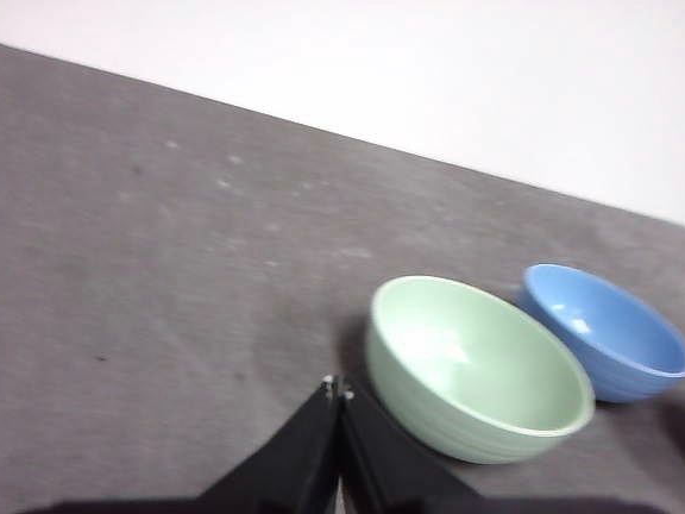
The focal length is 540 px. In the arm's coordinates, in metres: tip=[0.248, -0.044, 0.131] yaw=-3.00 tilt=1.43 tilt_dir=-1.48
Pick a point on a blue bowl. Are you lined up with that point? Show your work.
Blue bowl: pixel (610, 330)
Where the gripper would land if lowered vertically: below the picture
Gap right in the picture ≈ 0.284 m
Gap up in the picture ≈ 0.294 m
Picture right, in the arm's axes = (cos(yaw), sin(yaw)) = (cos(-3.00), sin(-3.00)) = (-0.990, -0.141)
Picture up, in the arm's axes = (-sin(yaw), cos(yaw)) = (0.141, -0.990)
Move = gap right * picture right + gap up * picture up = 0.284 * (-0.990, -0.141) + 0.294 * (0.141, -0.990) = (-0.240, -0.331) m
Target = tip + move = (0.248, -0.044) + (-0.240, -0.331) = (0.008, -0.375) m
Length of the move = sqrt((-0.240)^2 + (-0.331)^2) = 0.409 m
Lined up (within 0.02 m)? 0.409 >= 0.02, so no
